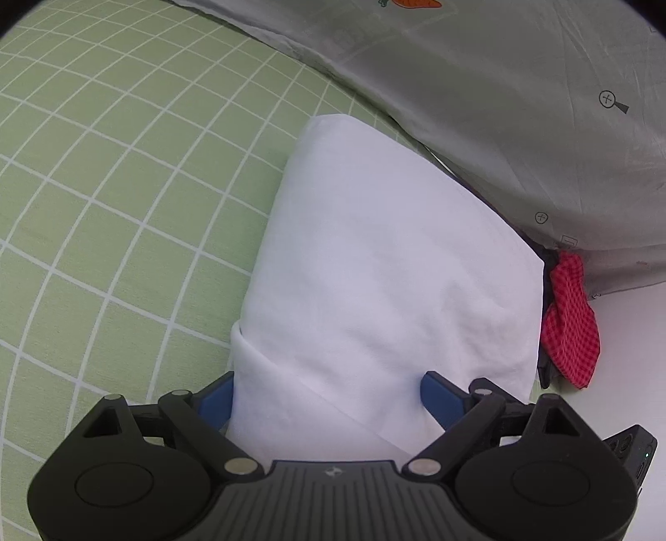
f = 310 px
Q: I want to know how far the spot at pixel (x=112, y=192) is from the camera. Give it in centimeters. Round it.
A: Roughly 13 cm from the viewpoint.
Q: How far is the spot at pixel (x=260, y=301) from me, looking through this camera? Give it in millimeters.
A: It's about 133 mm away.
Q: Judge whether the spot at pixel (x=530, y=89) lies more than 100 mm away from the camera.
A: yes
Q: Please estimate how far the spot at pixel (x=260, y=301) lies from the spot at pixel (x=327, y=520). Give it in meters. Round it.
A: About 0.10 m.
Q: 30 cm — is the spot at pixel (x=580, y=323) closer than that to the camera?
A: no
